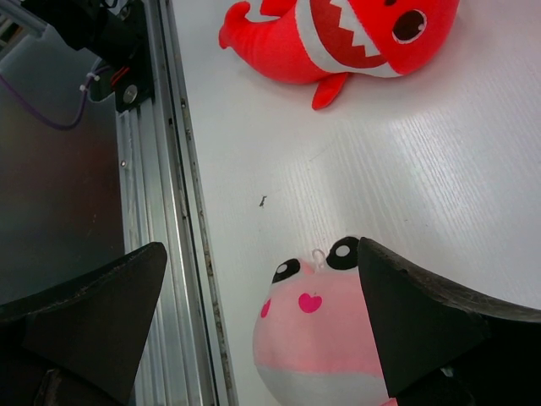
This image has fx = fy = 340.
If y counts upward from the bottom of the image, does max(y of the pink plush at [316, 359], y of the red shark) equal the y of the pink plush?
A) no
B) yes
A
If this image were a map with north pointing down, which of the pink plush or the red shark would lie further north?
A) the pink plush
B) the red shark
A
